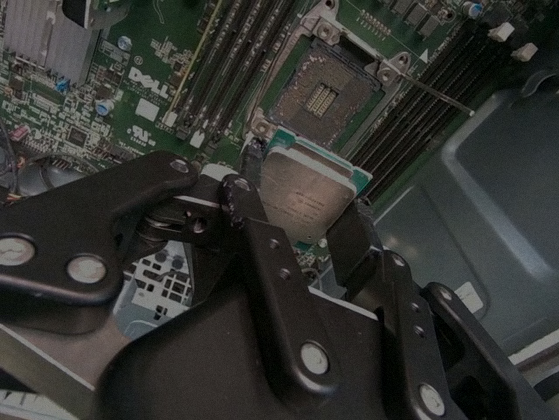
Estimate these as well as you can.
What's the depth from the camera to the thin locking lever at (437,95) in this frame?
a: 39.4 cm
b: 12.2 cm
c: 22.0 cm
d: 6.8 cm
c: 22.0 cm
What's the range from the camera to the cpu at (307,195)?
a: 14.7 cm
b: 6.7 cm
a: 14.7 cm
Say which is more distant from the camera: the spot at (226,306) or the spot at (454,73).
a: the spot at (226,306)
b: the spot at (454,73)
b: the spot at (454,73)
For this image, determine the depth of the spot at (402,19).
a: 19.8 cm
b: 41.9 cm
a: 19.8 cm
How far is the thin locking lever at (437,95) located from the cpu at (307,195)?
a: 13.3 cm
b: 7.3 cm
a: 13.3 cm
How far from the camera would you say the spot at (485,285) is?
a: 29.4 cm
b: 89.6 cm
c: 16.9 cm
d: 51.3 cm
c: 16.9 cm
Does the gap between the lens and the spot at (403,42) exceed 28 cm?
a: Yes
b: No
b: No
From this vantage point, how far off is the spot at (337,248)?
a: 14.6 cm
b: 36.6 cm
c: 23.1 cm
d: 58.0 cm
a: 14.6 cm
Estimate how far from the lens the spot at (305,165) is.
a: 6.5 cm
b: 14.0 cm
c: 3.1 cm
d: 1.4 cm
b: 14.0 cm
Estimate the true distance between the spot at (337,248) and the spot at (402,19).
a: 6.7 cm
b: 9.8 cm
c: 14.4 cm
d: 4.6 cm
c: 14.4 cm
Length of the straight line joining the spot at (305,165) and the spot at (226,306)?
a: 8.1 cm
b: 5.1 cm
a: 8.1 cm
